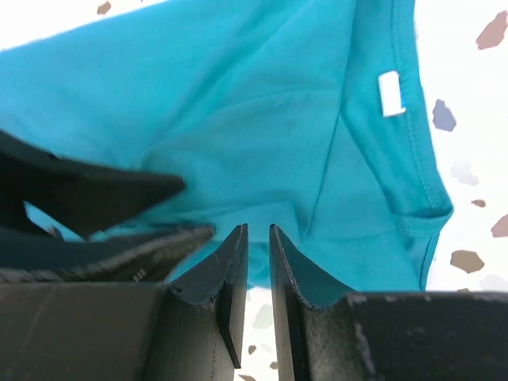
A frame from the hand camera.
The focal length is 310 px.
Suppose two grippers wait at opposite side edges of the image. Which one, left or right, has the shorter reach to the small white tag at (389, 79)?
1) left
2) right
2)
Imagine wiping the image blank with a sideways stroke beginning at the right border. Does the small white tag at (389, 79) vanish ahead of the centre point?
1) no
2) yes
2)
